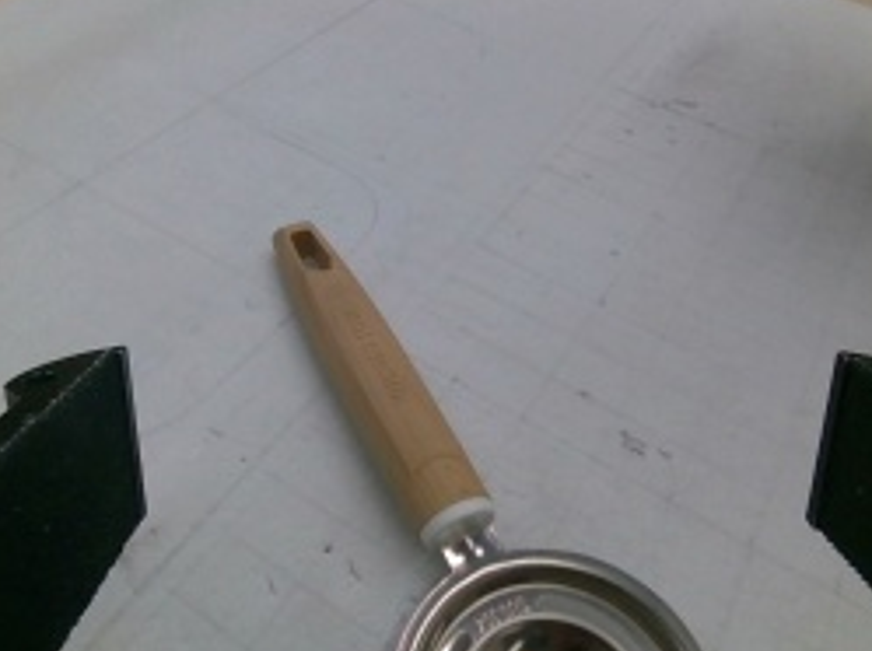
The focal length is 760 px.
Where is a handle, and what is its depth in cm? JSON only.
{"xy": [418, 449], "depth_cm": 19.6}
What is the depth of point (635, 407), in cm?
23.6
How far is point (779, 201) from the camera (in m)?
0.314
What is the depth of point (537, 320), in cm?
25.6
